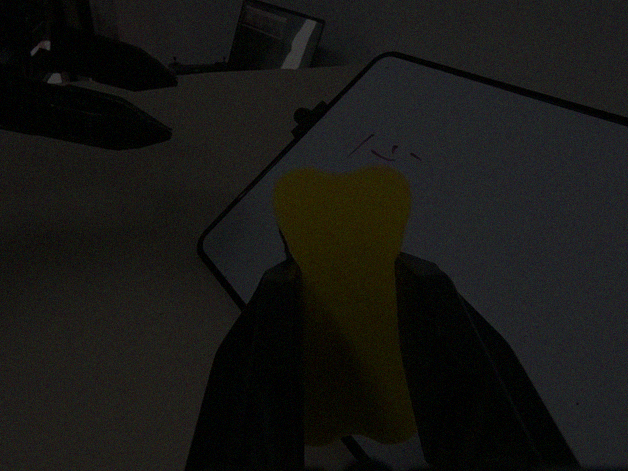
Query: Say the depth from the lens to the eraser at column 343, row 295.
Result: Approximately 93 mm
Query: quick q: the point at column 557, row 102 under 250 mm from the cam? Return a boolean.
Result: True
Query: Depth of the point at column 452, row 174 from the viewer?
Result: Approximately 201 mm
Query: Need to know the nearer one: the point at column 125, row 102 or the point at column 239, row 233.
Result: The point at column 125, row 102
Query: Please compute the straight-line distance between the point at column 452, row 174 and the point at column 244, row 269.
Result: Approximately 127 mm
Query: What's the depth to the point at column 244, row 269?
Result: Approximately 228 mm
